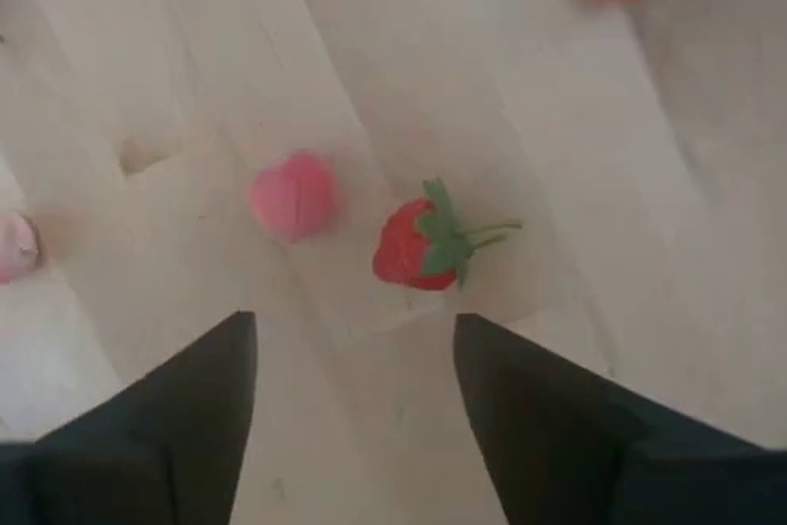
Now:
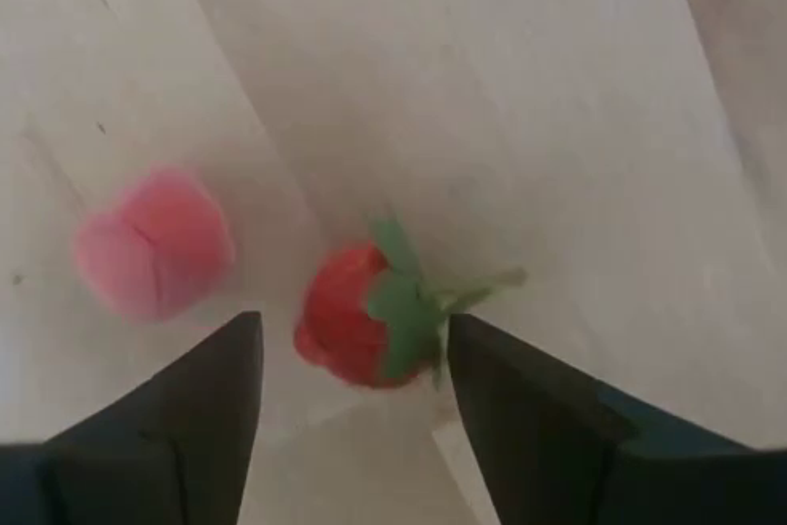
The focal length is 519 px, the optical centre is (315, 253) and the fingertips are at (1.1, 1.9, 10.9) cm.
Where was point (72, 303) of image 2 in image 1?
[237, 233]
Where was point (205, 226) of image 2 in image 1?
[323, 187]
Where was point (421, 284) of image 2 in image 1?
[455, 226]
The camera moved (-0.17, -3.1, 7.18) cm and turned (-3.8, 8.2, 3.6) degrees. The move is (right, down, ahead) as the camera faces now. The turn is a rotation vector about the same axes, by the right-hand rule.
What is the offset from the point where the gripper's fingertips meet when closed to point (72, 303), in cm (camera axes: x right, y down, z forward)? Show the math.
Match in image 1: (237, 233)
Lens distortion: small
Without the rotation = (237, 233) rotated by (3.8, -8.2, -3.6) degrees = (156, 205)
Disparity in y = 205 - 303 = -98 px
Pixels from centre = 205 - 253 = -48 px
Depth = (focal length * move down - pixels from centre * move ahead) / disparity = (519 * (-3.1) - (-48) * 7.18) / (-98) = (-1608.9 - (-344.64)) / (-98) = -1264.26 / (-98) = 12.9 cm
Right of the camera = (x - centre x) * depth / focal length = (72 - 315) * 12.9 / 519 = -6.0 cm
Down from the camera = (y - centre y) * depth / focal length = (303 - 253) * 12.9 / 519 = 1.2 cm
Offset = (right, down, depth) - fingertips = (-6.0, 1.2, 12.9) - (1.1, 1.9, 10.9) = (-7.1, -0.7, 2.0) cm
Between the fingers? no
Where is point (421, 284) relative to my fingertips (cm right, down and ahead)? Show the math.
Match in image 1: (455, 226)
Lens distortion: small
Without the rotation = (455, 226) rotated by (3.8, -8.2, -3.6) degrees = (375, 186)
Disparity in y = 186 - 284 = -98 px
Pixels from centre = 186 - 253 = -67 px
Depth = (focal length * move down - pixels from centre * move ahead) / disparity = (519 * (-3.1) - (-67) * 7.18) / (-98) = (-1608.9 - (-481.06)) / (-98) = -1127.84 / (-98) = 11.5 cm
Right of the camera = (x - centre x) * depth / focal length = (421 - 315) * 11.5 / 519 = 2.3 cm
Down from the camera = (y - centre y) * depth / focal length = (284 - 253) * 11.5 / 519 = 0.7 cm
Offset = (right, down, depth) - fingertips = (2.3, 0.7, 11.5) - (1.1, 1.9, 10.9) = (1.2, -1.2, 0.6) cm
Between the fingers? maybe
